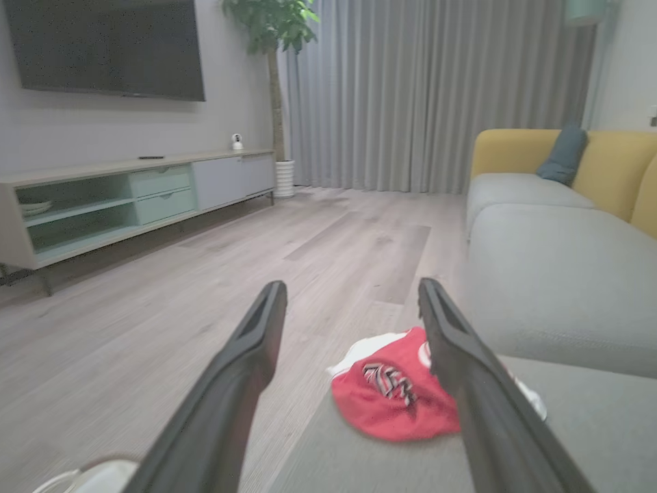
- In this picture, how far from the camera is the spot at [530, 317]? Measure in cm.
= 61.6
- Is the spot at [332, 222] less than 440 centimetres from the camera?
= Yes
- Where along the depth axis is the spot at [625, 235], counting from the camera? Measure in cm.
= 99.3
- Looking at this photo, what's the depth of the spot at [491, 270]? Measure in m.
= 0.889
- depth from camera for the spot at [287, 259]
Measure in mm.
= 1903
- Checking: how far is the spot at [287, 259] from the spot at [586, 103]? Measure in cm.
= 310.1
